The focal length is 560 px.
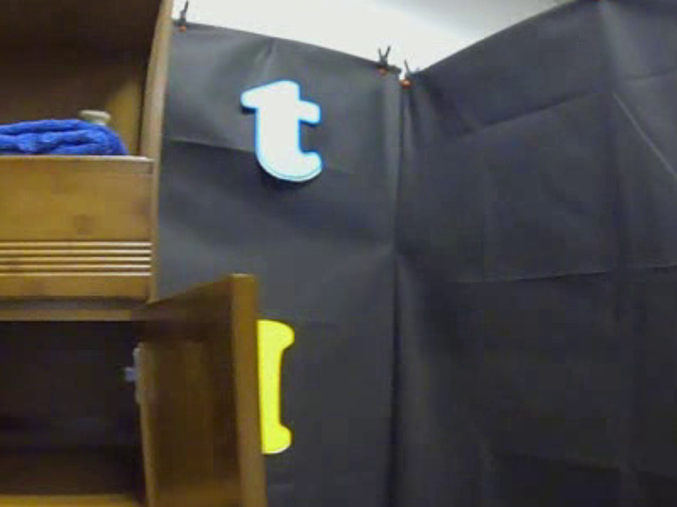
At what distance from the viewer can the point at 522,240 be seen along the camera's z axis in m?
1.08

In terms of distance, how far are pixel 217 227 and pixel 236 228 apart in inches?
1.81

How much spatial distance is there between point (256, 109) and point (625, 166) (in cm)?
86.8

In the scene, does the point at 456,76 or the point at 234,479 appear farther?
the point at 456,76

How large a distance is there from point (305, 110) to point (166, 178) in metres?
0.45

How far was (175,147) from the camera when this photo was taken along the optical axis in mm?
1165

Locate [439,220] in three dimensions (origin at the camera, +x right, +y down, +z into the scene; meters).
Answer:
(0.251, -0.096, 1.336)

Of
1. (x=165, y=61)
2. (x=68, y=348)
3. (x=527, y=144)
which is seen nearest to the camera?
(x=165, y=61)

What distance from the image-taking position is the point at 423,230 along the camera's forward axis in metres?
1.38

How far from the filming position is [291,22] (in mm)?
1505

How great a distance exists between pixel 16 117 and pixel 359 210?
0.87 m

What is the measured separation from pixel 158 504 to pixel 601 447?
735 millimetres

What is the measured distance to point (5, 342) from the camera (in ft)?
2.50

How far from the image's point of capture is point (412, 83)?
62.84 inches

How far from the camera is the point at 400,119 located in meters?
1.58

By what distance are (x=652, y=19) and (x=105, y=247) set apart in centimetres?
103.4

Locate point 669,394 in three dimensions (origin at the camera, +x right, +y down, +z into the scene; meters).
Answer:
(0.526, 0.238, 0.717)

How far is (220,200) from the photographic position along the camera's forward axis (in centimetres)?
119.8

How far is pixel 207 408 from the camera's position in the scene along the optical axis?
27.4cm

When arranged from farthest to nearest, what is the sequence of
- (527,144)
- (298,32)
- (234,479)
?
(298,32) → (527,144) → (234,479)

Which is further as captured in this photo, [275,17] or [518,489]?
[275,17]

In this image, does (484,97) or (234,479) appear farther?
(484,97)

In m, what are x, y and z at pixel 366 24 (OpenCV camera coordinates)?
(0.094, -0.859, 1.645)
